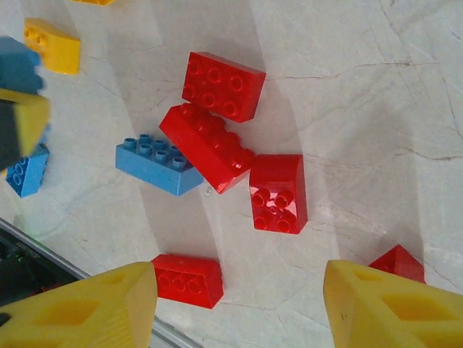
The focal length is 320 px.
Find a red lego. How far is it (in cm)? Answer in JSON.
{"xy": [222, 85], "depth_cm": 20.0}
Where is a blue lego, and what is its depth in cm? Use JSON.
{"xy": [156, 162], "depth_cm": 23.1}
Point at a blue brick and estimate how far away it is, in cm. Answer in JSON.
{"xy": [25, 175], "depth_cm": 33.9}
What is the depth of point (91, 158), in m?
0.317
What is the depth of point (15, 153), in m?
0.184
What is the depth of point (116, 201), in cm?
31.4
